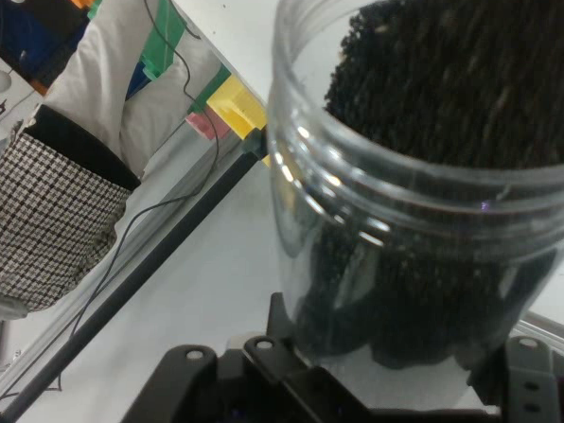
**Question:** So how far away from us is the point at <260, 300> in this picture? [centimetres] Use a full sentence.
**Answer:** Looking through the camera, the point at <260, 300> is about 129.3 centimetres away.

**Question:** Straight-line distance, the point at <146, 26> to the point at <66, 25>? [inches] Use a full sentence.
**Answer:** The real-world distance between the point at <146, 26> and the point at <66, 25> is approximately 26.5 inches.

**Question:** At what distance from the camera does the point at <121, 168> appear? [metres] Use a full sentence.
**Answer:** The distance between the lens and the point at <121, 168> is 1.662 metres.

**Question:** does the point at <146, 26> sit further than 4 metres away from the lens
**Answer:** nope

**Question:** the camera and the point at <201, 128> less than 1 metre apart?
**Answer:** nope

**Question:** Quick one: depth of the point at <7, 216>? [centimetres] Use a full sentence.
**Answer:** The estimated depth of the point at <7, 216> from the camera is 149.4 centimetres.

